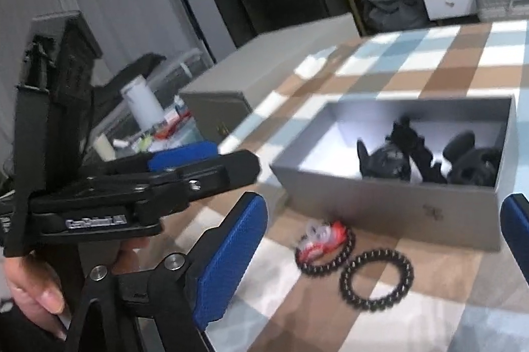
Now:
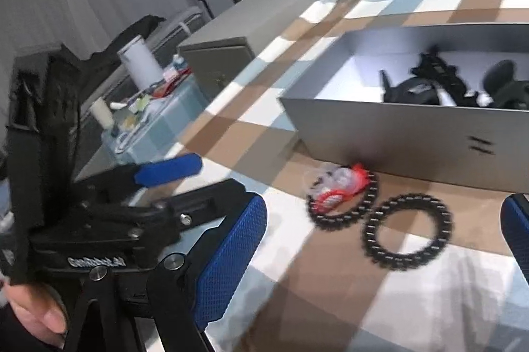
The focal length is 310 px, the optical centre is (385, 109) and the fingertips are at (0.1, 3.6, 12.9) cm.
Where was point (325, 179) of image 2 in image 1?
[309, 235]
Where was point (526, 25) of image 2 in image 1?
[484, 100]
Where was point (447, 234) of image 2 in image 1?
[408, 283]
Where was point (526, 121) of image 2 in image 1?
[472, 197]
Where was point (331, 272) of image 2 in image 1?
[313, 311]
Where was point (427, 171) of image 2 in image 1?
[395, 230]
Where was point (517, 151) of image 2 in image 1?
[466, 219]
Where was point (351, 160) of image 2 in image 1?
[332, 218]
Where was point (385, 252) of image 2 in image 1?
[358, 296]
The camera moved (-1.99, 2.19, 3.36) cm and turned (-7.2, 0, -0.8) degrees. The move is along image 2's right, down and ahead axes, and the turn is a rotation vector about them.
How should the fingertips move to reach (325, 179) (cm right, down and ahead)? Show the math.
In image 1: (309, 235)
Lens distortion: too large to triangulate
Depth by eye ≈ 19.9 cm
Right of the camera ≈ -4.0 cm
Down from the camera ≈ 4.7 cm
From the fingertips = (right, down, depth) - fingertips = (-4.0, 4.7, 19.9) - (0.1, 3.6, 12.9) = (-4.1, 1.1, 7.0) cm
Is that point where the fingertips would close? no
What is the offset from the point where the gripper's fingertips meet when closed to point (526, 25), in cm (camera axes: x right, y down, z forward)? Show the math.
In image 1: (484, 100)
Lens distortion: too large to triangulate
Depth by eye ≈ 19.2 cm
Right of the camera ≈ 9.7 cm
Down from the camera ≈ -5.8 cm
From the fingertips = (right, down, depth) - fingertips = (9.7, -5.8, 19.2) - (0.1, 3.6, 12.9) = (9.6, -9.4, 6.3) cm
Is that point where the fingertips would close? no
